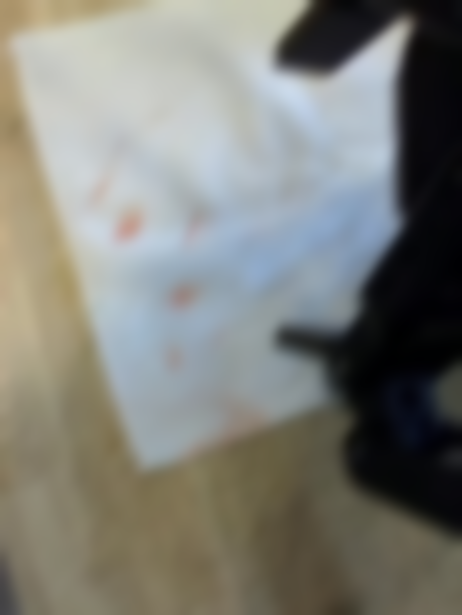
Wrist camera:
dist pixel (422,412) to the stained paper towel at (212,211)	0.198 m
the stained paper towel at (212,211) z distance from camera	0.284 m
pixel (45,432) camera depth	0.274 m
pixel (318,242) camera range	0.288 m
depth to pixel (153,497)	0.278 m
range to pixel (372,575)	0.286 m
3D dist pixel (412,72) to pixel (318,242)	0.199 m
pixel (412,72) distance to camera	0.090 m
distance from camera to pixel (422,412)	0.115 m
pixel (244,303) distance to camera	0.282 m
